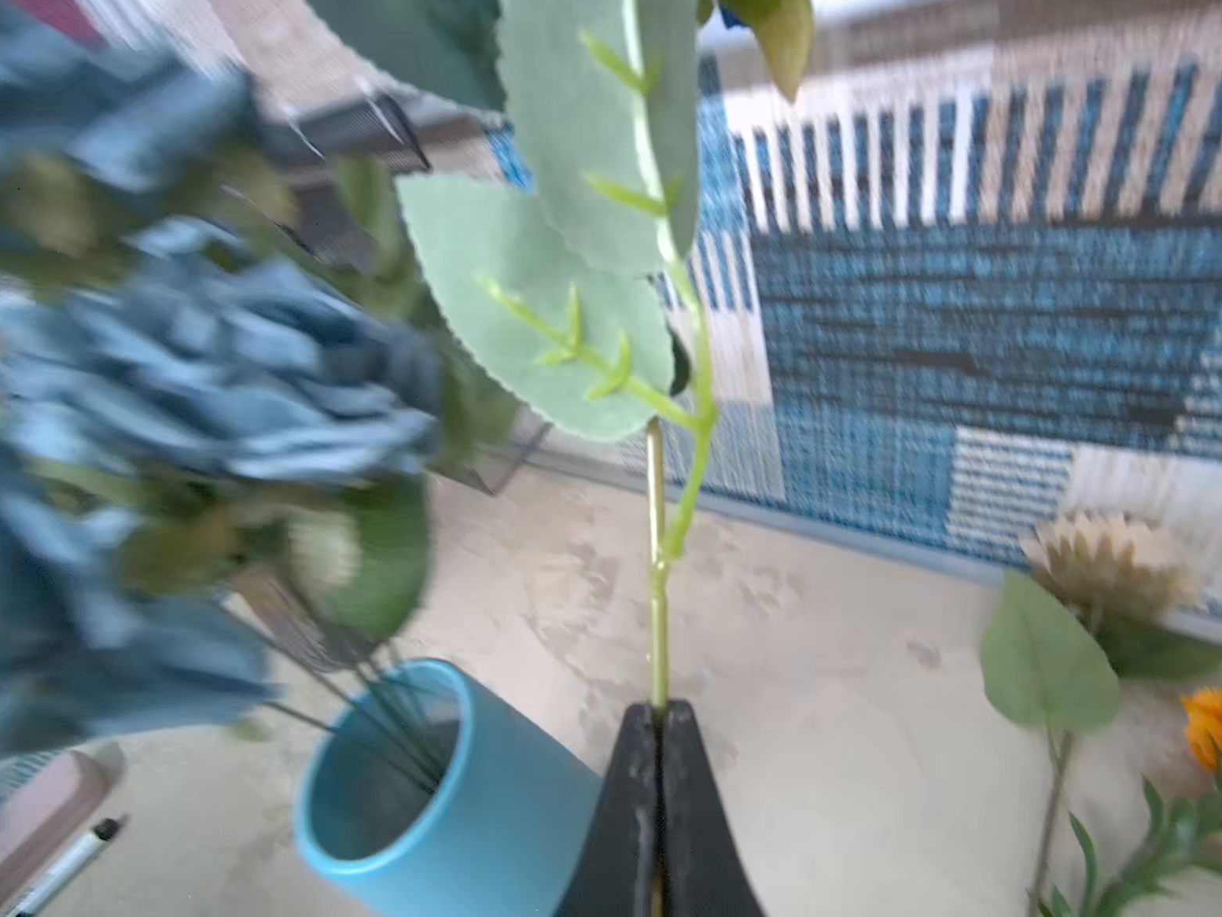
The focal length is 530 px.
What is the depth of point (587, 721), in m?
0.42
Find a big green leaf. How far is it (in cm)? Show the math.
Position in the image: (1050, 679)
Opposite edges: (1030, 726), (1072, 614)
Apparent size = sqrt((1072 - 1030)**2 + (726 - 614)**2) = 120 px
True size ~ 7.3 cm
Depth = focal length * true size / apparent size = 530 * 7.3 / 120 = 32.2 cm
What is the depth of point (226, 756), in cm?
48.7
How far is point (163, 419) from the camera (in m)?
0.12
